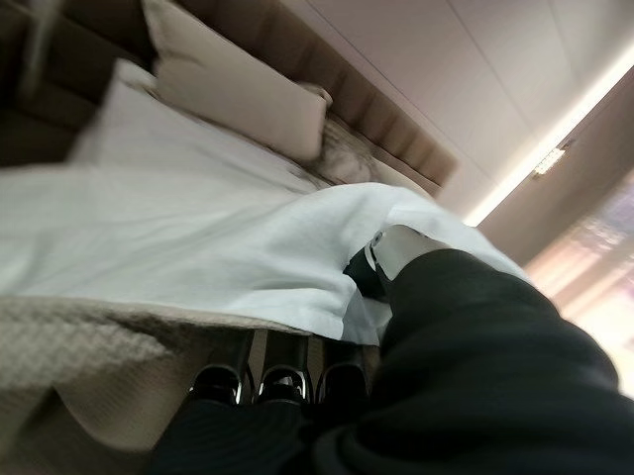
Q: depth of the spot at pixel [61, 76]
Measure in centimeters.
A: 90.9 cm
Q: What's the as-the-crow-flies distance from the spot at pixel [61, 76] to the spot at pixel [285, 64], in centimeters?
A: 75.8 cm
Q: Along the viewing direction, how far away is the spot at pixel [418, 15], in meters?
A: 1.499 m
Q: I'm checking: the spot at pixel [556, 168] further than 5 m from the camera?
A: no
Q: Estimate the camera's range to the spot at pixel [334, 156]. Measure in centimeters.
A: 118.2 cm
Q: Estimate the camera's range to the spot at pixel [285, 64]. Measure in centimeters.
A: 123.8 cm
